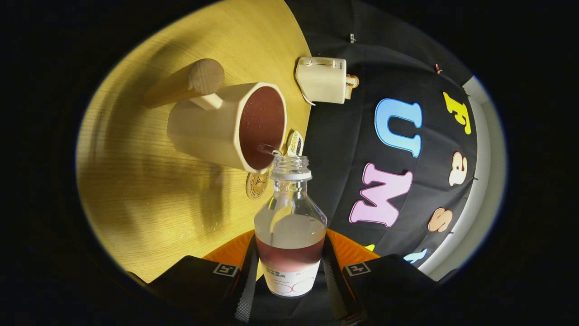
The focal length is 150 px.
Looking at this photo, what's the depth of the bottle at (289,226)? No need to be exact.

approximately 10 cm

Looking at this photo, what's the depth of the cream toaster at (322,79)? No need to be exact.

approximately 35 cm

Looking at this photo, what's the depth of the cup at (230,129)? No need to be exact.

approximately 6 cm

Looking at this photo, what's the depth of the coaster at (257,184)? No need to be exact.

approximately 30 cm

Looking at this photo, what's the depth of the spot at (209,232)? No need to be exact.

approximately 17 cm

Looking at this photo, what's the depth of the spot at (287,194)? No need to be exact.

approximately 10 cm

